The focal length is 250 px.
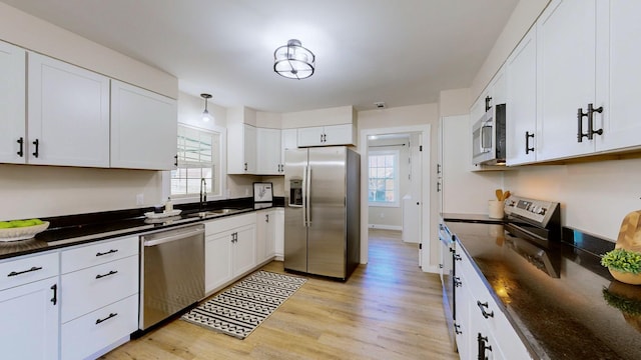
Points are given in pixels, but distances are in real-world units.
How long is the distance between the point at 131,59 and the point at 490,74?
10.7 feet

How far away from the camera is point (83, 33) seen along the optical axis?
1.96 meters

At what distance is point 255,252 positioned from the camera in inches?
139

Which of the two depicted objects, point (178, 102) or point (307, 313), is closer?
point (307, 313)

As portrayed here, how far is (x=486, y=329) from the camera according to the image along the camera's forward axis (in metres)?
1.04

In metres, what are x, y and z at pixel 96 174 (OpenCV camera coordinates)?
(-2.08, -0.05, 2.31)

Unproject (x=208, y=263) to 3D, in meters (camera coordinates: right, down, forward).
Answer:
(-1.24, 0.93, 2.76)

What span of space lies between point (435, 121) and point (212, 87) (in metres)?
3.03

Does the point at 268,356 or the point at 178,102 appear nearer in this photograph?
the point at 268,356

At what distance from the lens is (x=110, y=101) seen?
2.17 meters

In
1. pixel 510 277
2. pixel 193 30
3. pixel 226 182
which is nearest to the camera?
pixel 510 277

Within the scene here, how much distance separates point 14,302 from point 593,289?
9.30 ft

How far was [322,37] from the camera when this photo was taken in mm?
1981

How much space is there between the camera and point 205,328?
2244 millimetres

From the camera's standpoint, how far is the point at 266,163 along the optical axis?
4.13 meters

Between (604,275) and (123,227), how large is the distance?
3032 mm

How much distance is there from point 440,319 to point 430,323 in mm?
144

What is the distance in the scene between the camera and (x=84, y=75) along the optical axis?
2014 millimetres

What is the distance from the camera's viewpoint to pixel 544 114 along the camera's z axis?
125 cm

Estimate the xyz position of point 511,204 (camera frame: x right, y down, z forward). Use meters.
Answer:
(1.76, 0.23, 2.30)

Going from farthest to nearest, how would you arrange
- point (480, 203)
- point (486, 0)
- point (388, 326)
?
point (480, 203)
point (388, 326)
point (486, 0)

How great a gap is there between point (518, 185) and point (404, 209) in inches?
119

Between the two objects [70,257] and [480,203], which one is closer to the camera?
[70,257]
